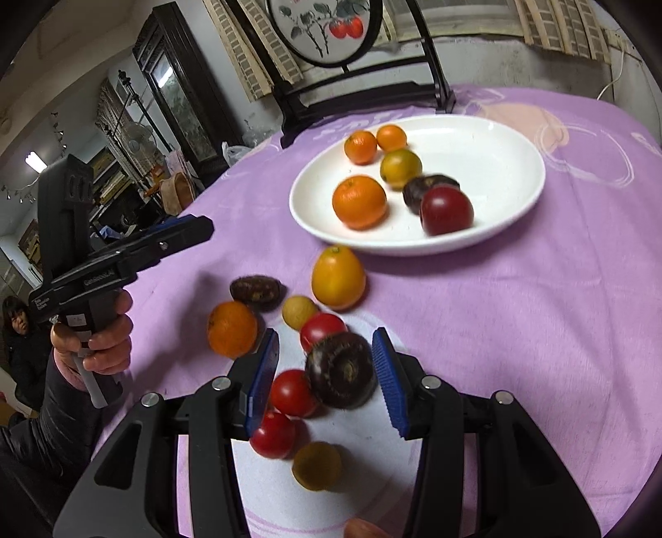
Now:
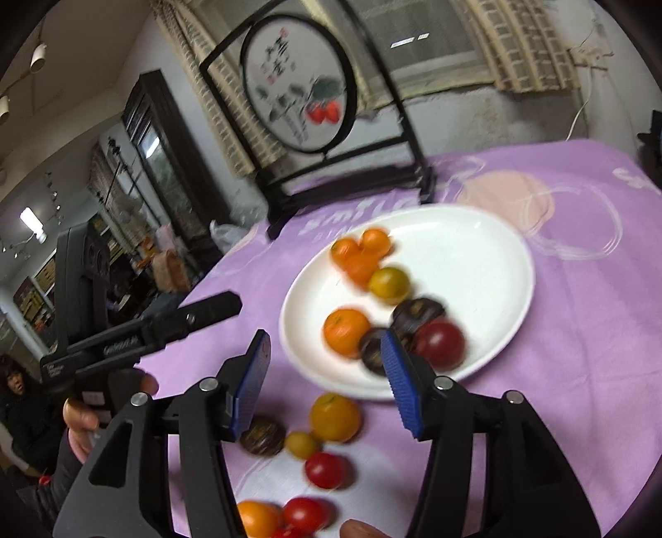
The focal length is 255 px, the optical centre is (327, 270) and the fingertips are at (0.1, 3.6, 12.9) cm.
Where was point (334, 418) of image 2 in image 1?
[337, 273]
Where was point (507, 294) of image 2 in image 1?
[518, 187]
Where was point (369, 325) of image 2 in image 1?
[381, 192]
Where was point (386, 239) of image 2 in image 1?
[402, 136]
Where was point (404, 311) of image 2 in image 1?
[415, 184]
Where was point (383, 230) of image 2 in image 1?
[399, 127]
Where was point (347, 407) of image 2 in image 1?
[352, 265]
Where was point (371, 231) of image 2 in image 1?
[387, 127]
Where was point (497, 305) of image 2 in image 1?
[508, 196]
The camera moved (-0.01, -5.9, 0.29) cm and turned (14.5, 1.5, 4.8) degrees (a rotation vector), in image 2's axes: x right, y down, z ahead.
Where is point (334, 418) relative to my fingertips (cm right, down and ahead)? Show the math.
Same point in image 1: (337, 273)
Lens distortion: too large to triangulate
Depth by eye: about 15.0 cm
Right of the camera: about 0.4 cm
Down from the camera: about 9.9 cm
Offset = (right, down, depth) - fingertips = (0.4, 9.9, 15.0) - (0.1, 3.6, 12.9) = (0.3, 6.3, 2.1) cm
If I closed now, would that point be between the fingertips? no
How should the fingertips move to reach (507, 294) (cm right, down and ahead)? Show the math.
Same point in image 1: (518, 187)
Lens distortion: too large to triangulate
Depth by eye: about 17.6 cm
Right of the camera: about 15.2 cm
Down from the camera: about 2.0 cm
Offset = (right, down, depth) - fingertips = (15.2, 2.0, 17.6) - (0.1, 3.6, 12.9) = (15.1, -1.6, 4.7) cm
If I closed now, would that point be between the fingertips? no
